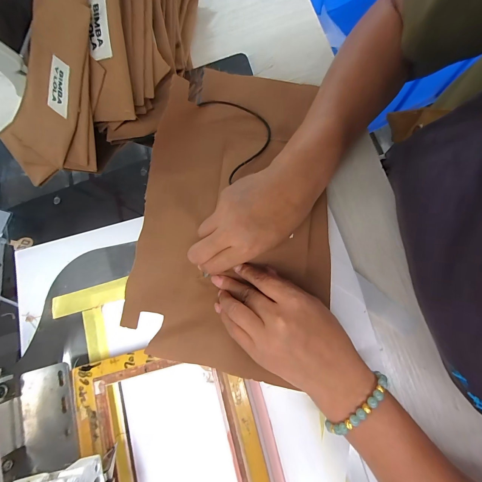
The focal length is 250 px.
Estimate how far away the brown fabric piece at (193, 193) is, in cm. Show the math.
Edges: (224, 73), (226, 373)
Actual size ~ 34.0 cm
Size in the image = sqrt((226 - 224)**2 + (373 - 73)**2) = 300 px
Depth = focal length * actual size / size in the image = 250 * 34.0 / 300 = 28.3 cm
